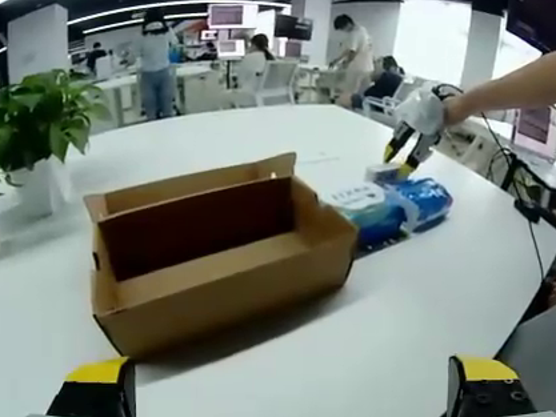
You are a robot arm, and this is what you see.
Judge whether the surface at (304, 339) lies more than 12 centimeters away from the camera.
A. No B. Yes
B
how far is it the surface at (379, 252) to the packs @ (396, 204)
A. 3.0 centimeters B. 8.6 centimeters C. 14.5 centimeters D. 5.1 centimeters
B
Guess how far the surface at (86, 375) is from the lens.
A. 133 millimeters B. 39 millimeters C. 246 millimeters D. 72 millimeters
D
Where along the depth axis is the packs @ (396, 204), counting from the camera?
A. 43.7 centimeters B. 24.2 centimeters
A
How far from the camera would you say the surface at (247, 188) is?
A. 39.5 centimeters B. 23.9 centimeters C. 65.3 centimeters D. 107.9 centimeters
A
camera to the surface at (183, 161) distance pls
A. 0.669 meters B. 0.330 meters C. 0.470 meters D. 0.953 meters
A
